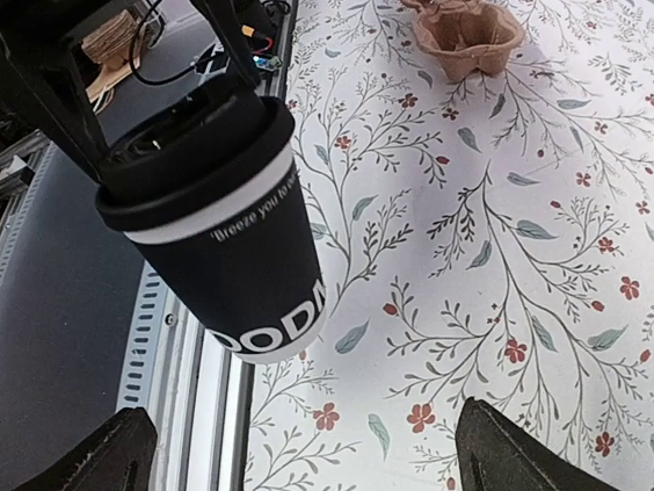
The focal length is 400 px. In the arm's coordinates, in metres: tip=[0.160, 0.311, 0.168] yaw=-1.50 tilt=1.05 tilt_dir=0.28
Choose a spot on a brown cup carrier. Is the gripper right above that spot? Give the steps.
Brown cup carrier: at (472, 34)
Where the gripper would land: (391, 439)
Error right in the image ~ 0.148 m
Error up in the image ~ 0.350 m
Image right, in the arm's axes = (cos(yaw), sin(yaw)) = (cos(-1.50), sin(-1.50)) = (0.071, -0.997)
Image up, in the arm's axes = (-sin(yaw), cos(yaw)) = (0.997, 0.071)
Move = error right * image right + error up * image up = 0.148 * (0.071, -0.997) + 0.350 * (0.997, 0.071) = (0.359, -0.123) m
New position = tip + move = (0.160, 0.311) + (0.359, -0.123) = (0.519, 0.188) m
Distance to move = sqrt(0.359**2 + (-0.123)**2) = 0.379 m
Lined up (within 0.02 m)? 0.379 >= 0.02, so no
